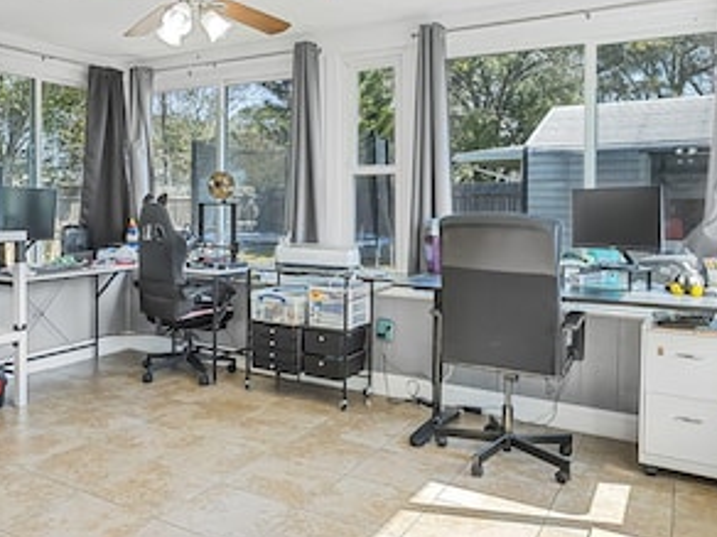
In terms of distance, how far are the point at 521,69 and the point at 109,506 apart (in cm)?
342

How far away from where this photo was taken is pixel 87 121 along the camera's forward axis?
507cm

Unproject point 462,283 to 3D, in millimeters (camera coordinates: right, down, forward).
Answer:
(457, 57, 3419)

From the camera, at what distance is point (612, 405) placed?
409cm

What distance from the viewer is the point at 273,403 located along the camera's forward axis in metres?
4.29

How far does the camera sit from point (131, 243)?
522 centimetres

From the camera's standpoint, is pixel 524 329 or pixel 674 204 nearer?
pixel 524 329

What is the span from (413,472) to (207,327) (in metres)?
1.91

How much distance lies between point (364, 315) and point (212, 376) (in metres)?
1.12

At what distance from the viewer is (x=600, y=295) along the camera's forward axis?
3.58 m

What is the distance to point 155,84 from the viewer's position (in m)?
5.43

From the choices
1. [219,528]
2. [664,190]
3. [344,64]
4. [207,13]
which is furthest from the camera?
[344,64]

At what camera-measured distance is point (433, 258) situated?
4390 mm

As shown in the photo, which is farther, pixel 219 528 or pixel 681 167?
pixel 681 167

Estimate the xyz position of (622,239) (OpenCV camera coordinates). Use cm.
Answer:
(128, -17, 379)

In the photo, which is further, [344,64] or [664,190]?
[344,64]

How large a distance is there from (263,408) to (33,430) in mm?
1333

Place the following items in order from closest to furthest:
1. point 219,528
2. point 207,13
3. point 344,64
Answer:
point 219,528, point 207,13, point 344,64

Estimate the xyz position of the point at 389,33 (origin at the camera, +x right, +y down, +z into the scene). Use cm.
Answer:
(18, -157, 460)

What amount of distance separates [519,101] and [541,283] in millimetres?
1630

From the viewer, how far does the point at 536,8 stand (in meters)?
4.22

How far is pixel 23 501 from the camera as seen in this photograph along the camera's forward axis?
2713 millimetres

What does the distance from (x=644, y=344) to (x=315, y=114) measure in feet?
7.98
